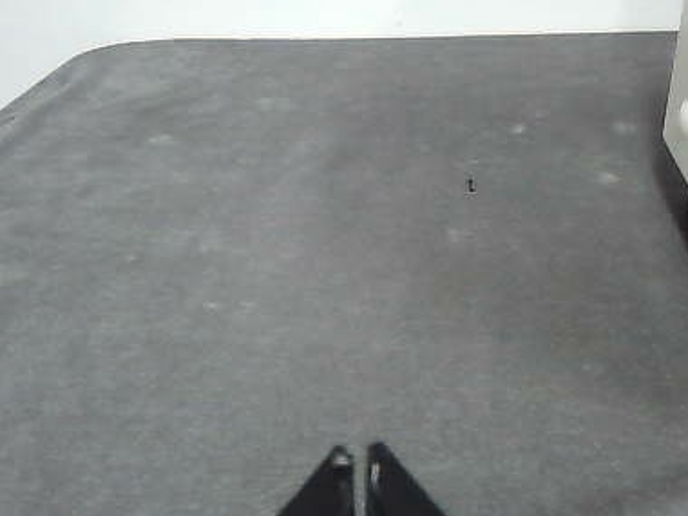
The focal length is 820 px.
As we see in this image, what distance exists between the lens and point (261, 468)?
290mm

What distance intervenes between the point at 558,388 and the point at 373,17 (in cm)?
47.6

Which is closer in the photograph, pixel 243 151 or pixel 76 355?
pixel 76 355

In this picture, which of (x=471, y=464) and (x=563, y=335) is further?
(x=563, y=335)

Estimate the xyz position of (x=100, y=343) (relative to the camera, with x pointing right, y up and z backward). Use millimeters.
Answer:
(-106, -37, -361)

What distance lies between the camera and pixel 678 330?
13.38 inches

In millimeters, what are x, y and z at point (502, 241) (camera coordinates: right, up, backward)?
(80, 8, -411)

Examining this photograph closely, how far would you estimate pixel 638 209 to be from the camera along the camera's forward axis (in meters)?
0.43

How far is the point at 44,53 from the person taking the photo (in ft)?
2.46

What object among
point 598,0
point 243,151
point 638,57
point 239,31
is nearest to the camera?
point 243,151

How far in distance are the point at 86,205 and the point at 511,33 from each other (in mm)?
404

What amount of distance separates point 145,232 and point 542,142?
0.25m

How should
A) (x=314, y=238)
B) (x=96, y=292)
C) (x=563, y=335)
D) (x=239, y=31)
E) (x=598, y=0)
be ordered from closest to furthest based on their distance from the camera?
(x=563, y=335) < (x=96, y=292) < (x=314, y=238) < (x=598, y=0) < (x=239, y=31)

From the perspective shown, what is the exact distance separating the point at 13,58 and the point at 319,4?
0.28 metres

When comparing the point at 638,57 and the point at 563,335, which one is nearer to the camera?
the point at 563,335

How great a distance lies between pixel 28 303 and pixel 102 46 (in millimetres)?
413

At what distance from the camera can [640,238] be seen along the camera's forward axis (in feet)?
1.33

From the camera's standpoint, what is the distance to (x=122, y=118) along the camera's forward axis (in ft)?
1.96

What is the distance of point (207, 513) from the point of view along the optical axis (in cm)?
27.3

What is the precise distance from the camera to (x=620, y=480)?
0.27 metres

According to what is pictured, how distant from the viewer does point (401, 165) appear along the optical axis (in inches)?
19.62

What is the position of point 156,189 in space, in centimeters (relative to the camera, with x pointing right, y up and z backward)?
(-11.1, 4.1, -49.1)

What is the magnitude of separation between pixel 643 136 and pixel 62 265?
349 millimetres
